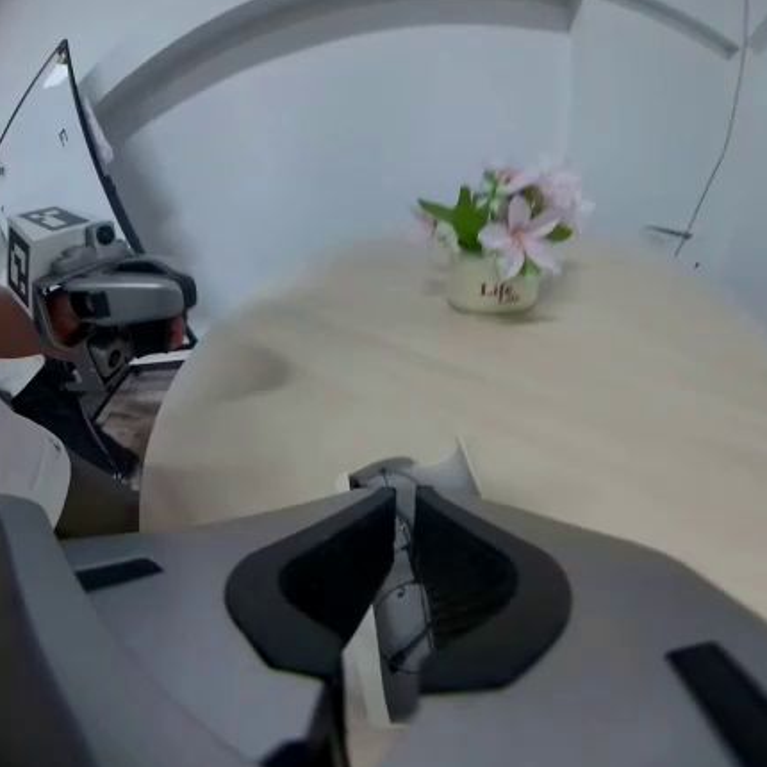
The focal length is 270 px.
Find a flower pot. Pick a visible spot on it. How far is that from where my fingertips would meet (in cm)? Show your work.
Where the fingertips would meet: at (397, 483), depth ≈ 10.7 cm
Flower pot: at (475, 288), depth ≈ 30.8 cm
Forward = object depth - fingertip depth = 30.8 - 10.7 = 20.1 cm
Right of the fingertips ≈ 7.9 cm
Down from the fingertips ≈ -13.5 cm
Straight-line distance = sqrt(forward^2 + right^2 + down^2) = sqrt(20.1^2 + 7.9^2 + (-13.5)^2) = 25.5 cm
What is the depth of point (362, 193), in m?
0.870
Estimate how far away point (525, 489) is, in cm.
17.1
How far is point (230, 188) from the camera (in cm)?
80.7
